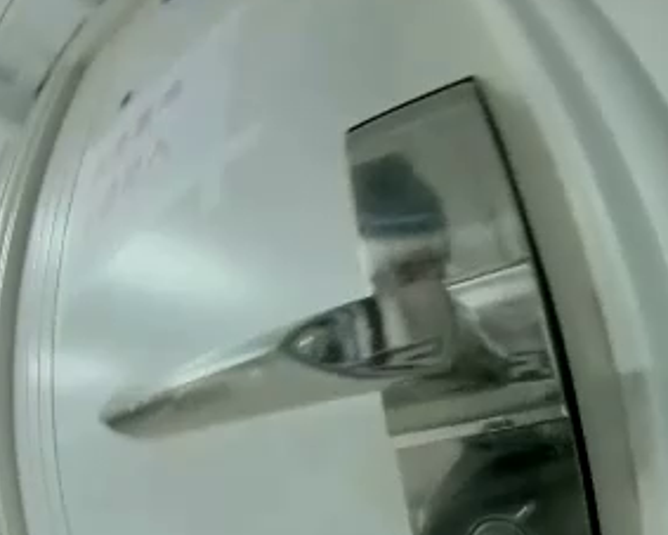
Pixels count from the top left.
- distance between the rectangular brushed-steel plate at (444, 243) and the slim lever handle at (227, 375) (inches): 3.7
- farthest of the door at (218, 173) and the rectangular brushed-steel plate at (444, 243): door
- camera-to-point (553, 142) distance (inches): 4.9
- range to point (572, 144) (inches): 4.1
- point (435, 234) depth (inches): 5.6
- relative depth point (284, 104) wrt the slim lever handle at (227, 375) (inches): 6.2
- range to point (341, 215) (inches): 7.1
